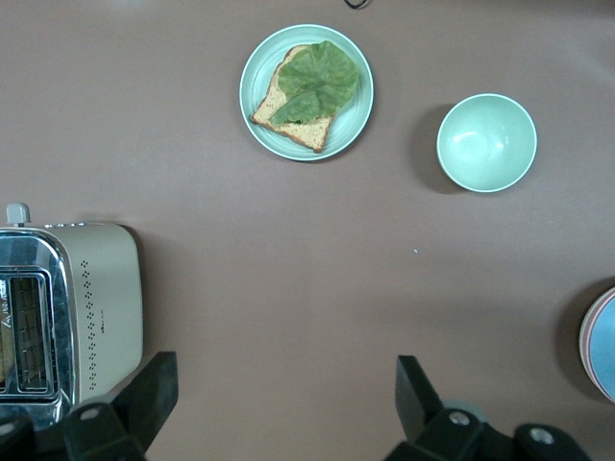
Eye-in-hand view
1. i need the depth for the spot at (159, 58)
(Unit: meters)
0.579 meters
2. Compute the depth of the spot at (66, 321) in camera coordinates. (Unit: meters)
0.434 meters
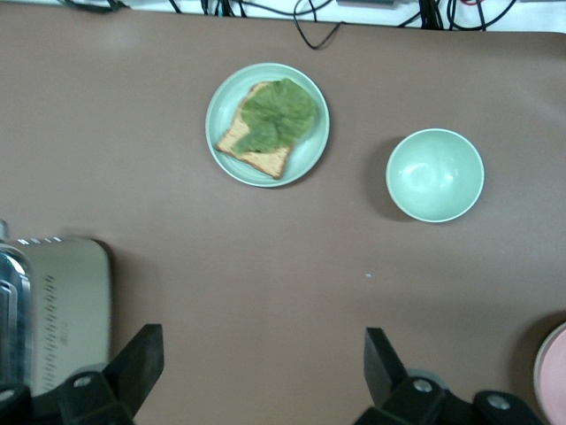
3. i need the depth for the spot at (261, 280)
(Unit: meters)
0.569 meters
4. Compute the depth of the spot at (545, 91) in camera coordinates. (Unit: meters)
0.522 meters
